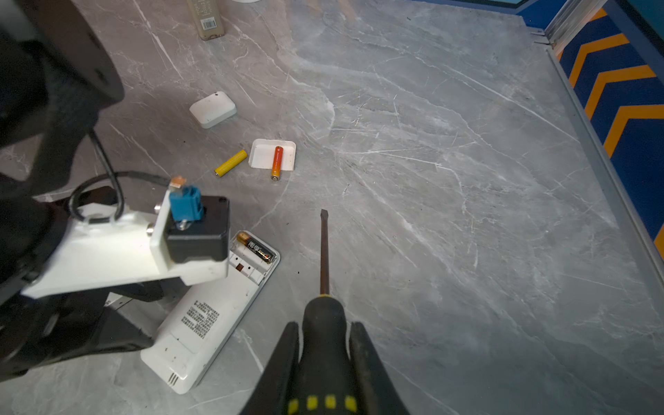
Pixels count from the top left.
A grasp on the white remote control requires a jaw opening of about 5.7 cm.
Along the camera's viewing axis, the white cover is 30.3 cm out.
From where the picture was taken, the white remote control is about 21.3 cm away.
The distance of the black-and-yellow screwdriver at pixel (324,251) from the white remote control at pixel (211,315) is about 14.0 cm.
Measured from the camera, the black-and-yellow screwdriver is 14.8 cm away.
